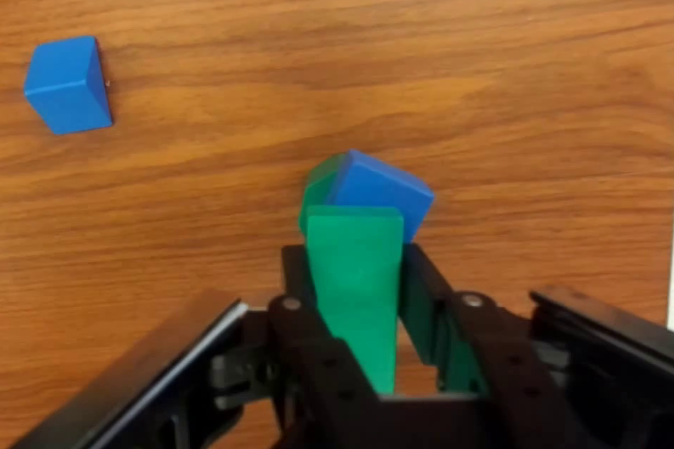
The blue wedge at (69, 86) — how wide is it in reality (mm)?
In reality, the blue wedge at (69, 86) is 34 millimeters wide.

How far is the blue wedge at (69, 86) located from the top green block at (358, 285) (mm)?
Straight-line distance, the blue wedge at (69, 86) to the top green block at (358, 285): 150 millimeters.

Given the blue wedge at (69, 86) and the blue block at (381, 191), return the one farther from the camera.
As for the blue wedge at (69, 86) and the blue block at (381, 191), the farther away is the blue wedge.

